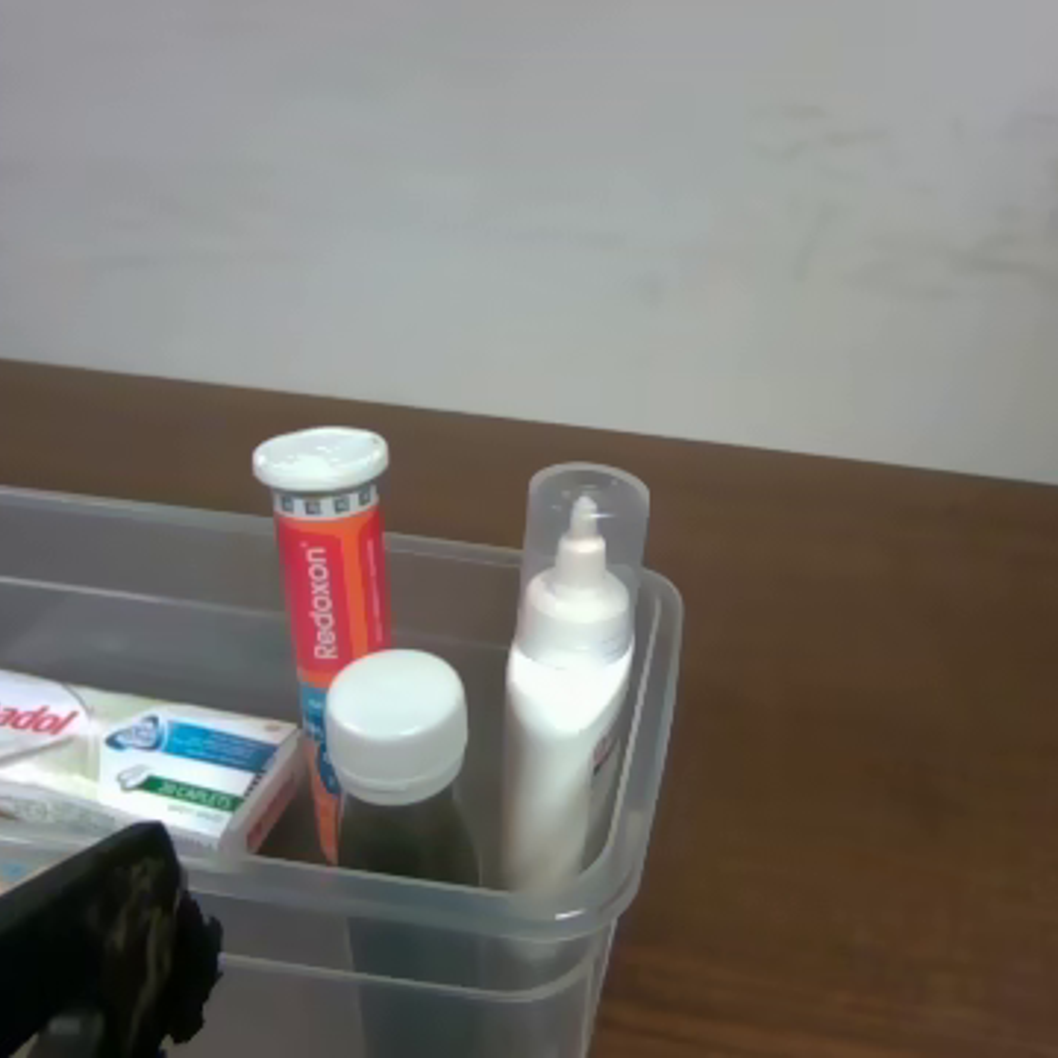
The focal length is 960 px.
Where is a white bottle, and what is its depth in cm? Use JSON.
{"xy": [568, 665], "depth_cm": 24.0}
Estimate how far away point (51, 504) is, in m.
0.304
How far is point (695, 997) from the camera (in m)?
0.276
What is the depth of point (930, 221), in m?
0.548
